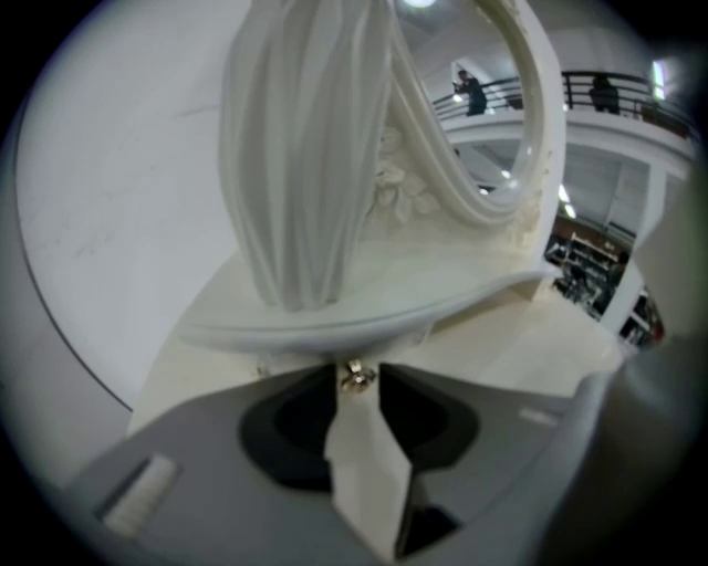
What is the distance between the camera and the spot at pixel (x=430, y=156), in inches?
About 6.1in

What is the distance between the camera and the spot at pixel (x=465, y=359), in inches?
About 6.4in

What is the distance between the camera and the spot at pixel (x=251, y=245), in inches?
About 2.1in

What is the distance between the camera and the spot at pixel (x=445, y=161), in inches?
About 6.4in

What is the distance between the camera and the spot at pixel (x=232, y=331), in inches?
About 2.4in

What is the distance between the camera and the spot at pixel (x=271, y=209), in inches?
About 1.8in

